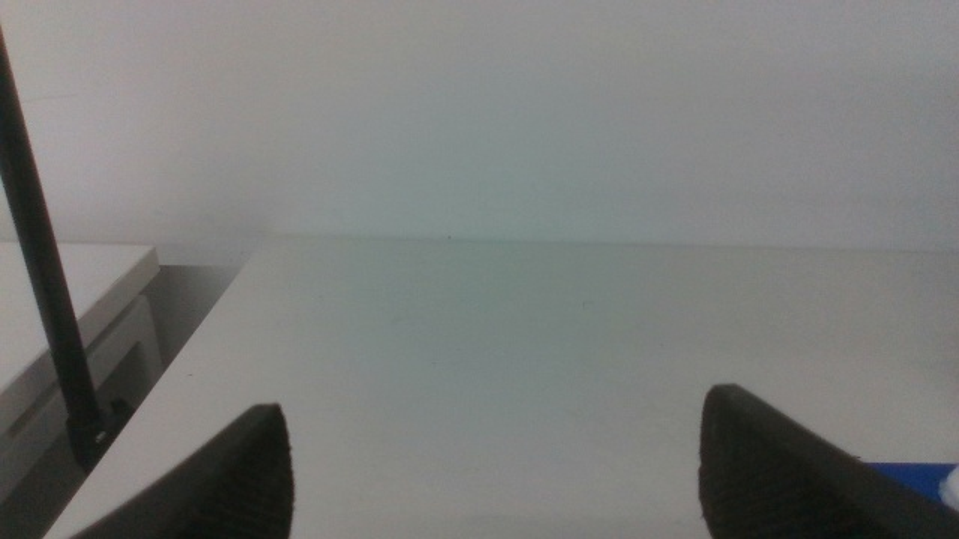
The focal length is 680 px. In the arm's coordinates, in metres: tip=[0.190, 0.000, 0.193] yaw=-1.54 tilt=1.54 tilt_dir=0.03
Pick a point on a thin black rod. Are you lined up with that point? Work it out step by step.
Thin black rod: pixel (45, 285)
Where the gripper would land, going straight down: below the picture
Error right in the picture ~ -0.274 m
Error up in the picture ~ 0.296 m
Picture right, in the arm's axes = (cos(yaw), sin(yaw)) = (cos(-1.54), sin(-1.54)) = (0.031, -1.000)
Picture up, in the arm's axes = (-sin(yaw), cos(yaw)) = (1.000, 0.031)
Move = error right * picture right + error up * picture up = -0.274 * (0.031, -1.000) + 0.296 * (1.000, 0.031) = (0.288, 0.283) m
New position = tip + move = (0.190, 0.000) + (0.288, 0.283) = (0.478, 0.283) m
Distance to move = sqrt(0.288**2 + 0.283**2) = 0.404 m
Lined up (within 0.02 m)? 0.404 >= 0.02, so no
